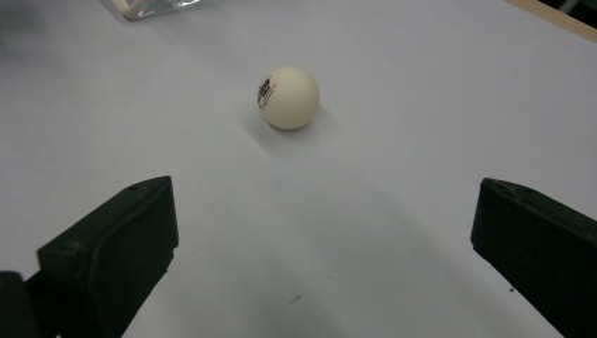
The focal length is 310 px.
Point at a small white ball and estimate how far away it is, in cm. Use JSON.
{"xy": [287, 96], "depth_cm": 17.8}
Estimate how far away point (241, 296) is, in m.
0.144
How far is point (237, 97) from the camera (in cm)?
21.7
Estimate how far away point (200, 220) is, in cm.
16.3
